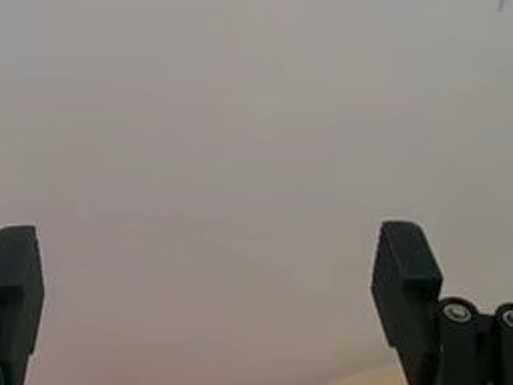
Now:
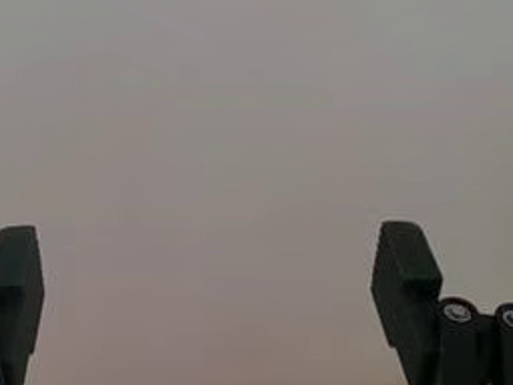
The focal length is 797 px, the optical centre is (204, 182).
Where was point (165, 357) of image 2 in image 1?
[90, 357]
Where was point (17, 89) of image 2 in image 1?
out of view
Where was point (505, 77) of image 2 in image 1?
[439, 54]
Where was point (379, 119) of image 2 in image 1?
[308, 101]
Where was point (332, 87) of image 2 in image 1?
[258, 68]
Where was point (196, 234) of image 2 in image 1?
[117, 227]
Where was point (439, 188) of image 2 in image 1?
[374, 170]
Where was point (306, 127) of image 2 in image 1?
[232, 111]
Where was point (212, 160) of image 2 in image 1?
[131, 148]
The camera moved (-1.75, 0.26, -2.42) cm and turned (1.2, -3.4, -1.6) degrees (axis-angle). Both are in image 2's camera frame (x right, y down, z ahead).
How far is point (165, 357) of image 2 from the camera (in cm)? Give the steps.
Match in image 1: (90, 357)
Lens distortion: small
Without the rotation = (90, 357) rotated by (-1.2, 3.4, 1.6) degrees = (132, 371)
Disparity in x = 132 - 165 = -33 px
Pixels from centre = 132 - 204 = -72 px
Depth = (focal length × move right - pixels from centre × move ahead) / disparity = (797 × (-1.75) - (-72) × (-2.42)) / (-33) = (-1394.75 - 174.24) / (-33) = -1568.99 / (-33) = 47.5 cm
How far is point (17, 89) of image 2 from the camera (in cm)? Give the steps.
Match in image 1: out of view, so can't triangulate
Depth ≈ 37.7 cm
